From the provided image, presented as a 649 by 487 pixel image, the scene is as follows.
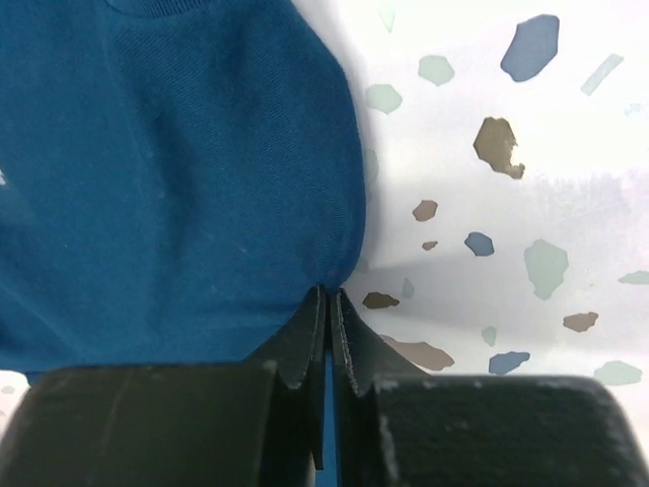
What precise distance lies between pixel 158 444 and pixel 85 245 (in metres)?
0.18

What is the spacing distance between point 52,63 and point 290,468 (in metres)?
0.16

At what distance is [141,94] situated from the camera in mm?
128

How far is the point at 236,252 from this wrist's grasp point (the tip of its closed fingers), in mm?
39

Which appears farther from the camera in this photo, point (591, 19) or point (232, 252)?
point (232, 252)

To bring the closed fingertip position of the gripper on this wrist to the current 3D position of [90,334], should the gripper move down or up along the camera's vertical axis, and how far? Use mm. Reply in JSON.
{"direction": "down", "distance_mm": 25}

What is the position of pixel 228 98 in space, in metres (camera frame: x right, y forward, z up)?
(-0.033, 0.125, 0.047)

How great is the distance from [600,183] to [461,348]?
2.85 inches

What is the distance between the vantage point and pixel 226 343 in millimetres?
176

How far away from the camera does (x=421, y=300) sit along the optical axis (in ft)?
0.47

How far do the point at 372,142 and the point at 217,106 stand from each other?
5.1cm

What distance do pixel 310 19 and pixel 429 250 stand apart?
7.9 centimetres

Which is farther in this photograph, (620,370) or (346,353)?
(620,370)

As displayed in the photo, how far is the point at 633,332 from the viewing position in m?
0.13

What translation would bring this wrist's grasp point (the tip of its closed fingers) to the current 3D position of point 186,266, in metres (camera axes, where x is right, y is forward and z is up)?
(-0.058, 0.013, 0.011)

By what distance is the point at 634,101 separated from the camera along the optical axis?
0.328 feet

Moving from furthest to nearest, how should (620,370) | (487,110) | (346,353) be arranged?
(620,370) → (487,110) → (346,353)

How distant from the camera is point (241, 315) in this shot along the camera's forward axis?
165 mm

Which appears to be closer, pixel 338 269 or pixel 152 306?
pixel 338 269

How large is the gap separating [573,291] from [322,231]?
8.3 centimetres

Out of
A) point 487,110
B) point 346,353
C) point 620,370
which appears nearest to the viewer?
point 346,353

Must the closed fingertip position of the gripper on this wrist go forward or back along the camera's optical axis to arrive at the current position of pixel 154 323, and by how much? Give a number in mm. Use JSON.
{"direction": "forward", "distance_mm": 32}

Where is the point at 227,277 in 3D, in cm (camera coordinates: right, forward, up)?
(-4.2, 15.9, -1.1)

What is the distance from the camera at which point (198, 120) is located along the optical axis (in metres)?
0.13

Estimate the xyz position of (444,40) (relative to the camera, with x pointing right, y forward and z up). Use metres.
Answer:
(0.030, 0.105, 0.056)

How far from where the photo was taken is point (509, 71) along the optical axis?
0.343 feet

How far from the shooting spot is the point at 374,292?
14.8 cm
